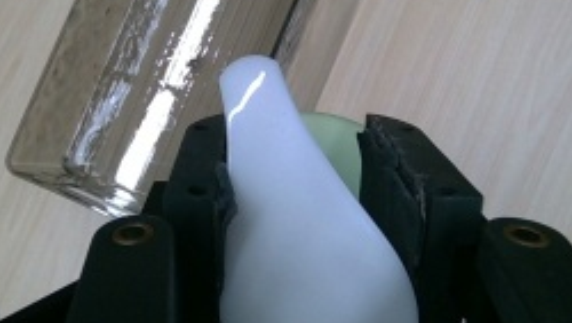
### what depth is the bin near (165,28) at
Approx. 16.5 in.

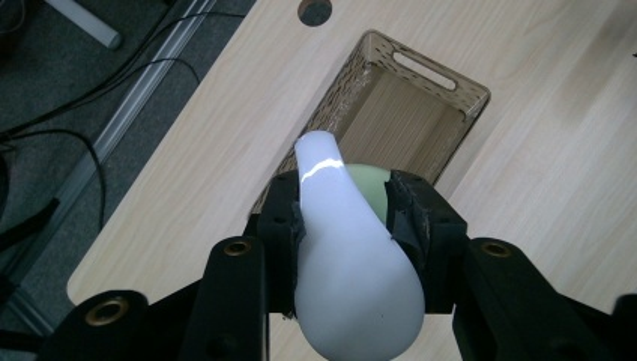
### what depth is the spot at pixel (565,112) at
Approx. 15.6 in.

